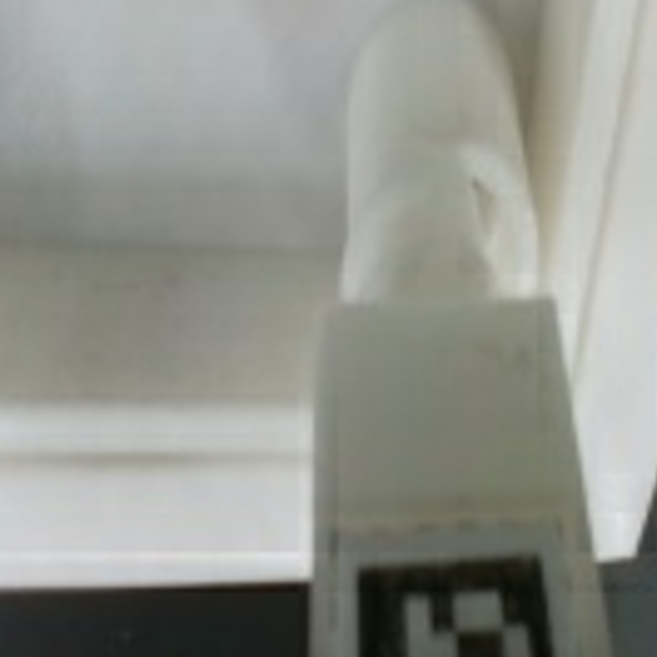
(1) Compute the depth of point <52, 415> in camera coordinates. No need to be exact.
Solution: 15 cm
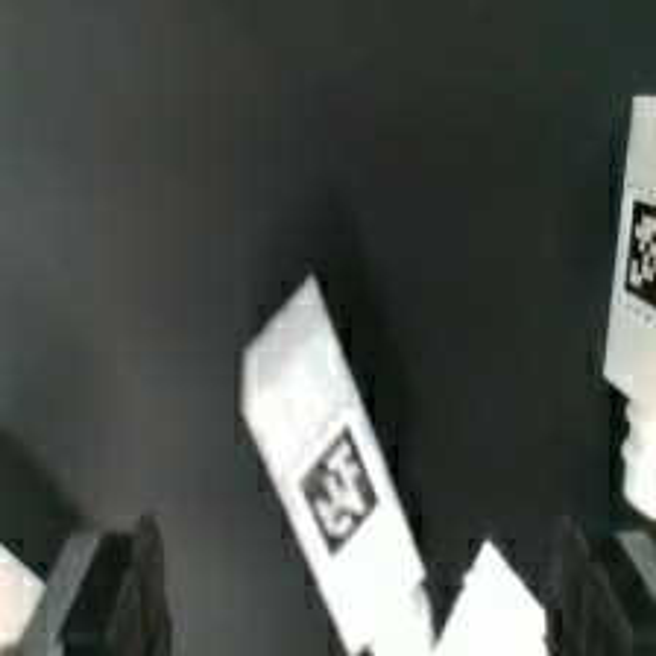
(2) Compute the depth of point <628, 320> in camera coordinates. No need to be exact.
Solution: 18 cm
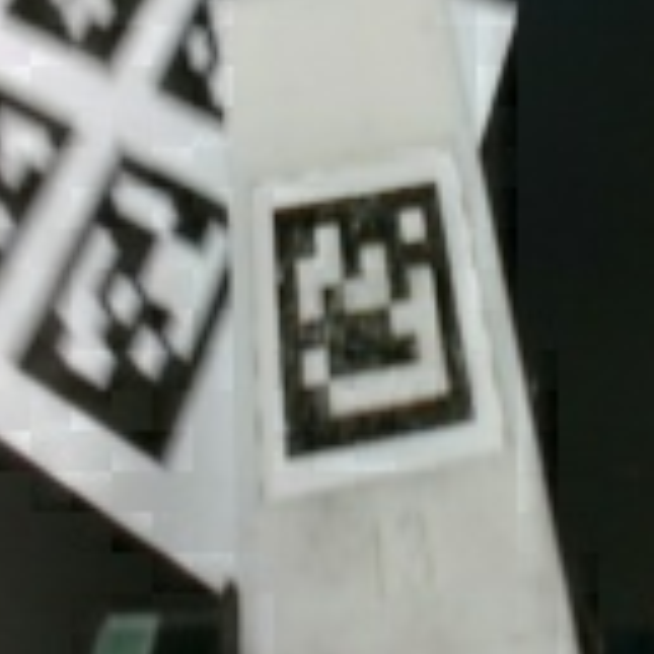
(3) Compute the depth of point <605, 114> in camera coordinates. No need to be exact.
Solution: 22 cm
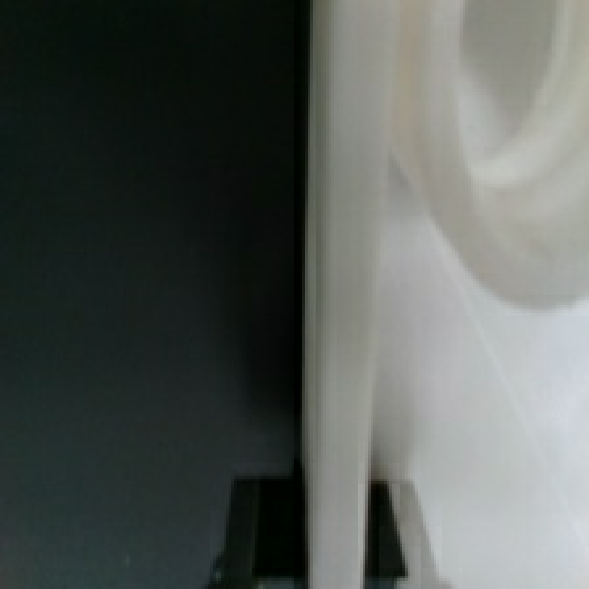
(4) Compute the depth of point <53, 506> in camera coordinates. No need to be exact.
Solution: 11 cm
